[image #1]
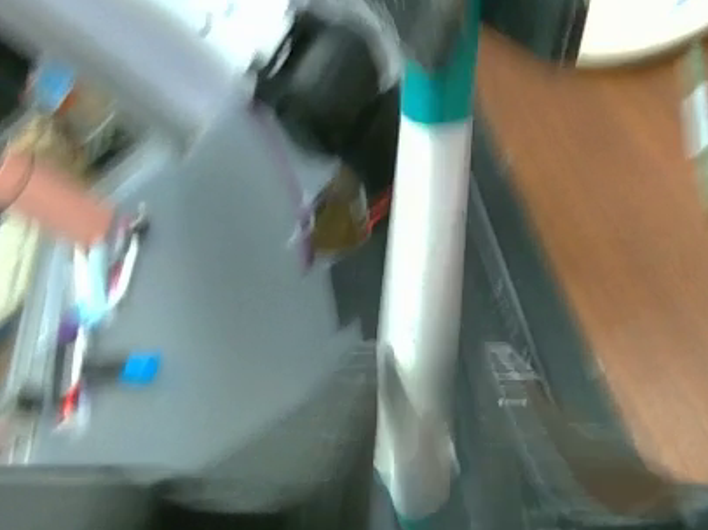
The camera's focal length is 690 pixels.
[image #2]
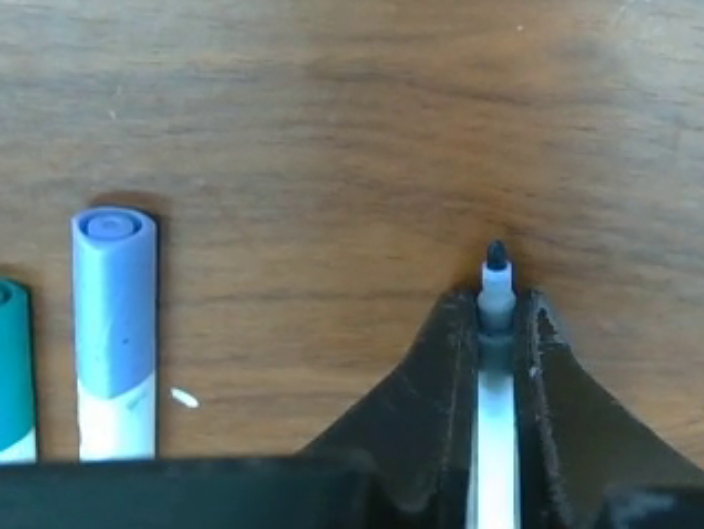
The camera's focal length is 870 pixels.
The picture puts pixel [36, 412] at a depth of 0.17 m.
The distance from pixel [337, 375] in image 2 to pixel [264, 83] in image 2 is 0.06 m.
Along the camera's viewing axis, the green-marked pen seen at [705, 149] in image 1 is 0.39 m out.
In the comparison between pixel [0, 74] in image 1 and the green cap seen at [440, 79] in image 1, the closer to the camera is the green cap seen at [440, 79] in image 1.
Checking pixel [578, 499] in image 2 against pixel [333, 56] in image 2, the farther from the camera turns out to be pixel [333, 56] in image 2.
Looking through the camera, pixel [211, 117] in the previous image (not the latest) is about 0.83 m away.
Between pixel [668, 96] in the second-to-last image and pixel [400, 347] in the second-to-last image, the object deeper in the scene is pixel [668, 96] in the second-to-last image.
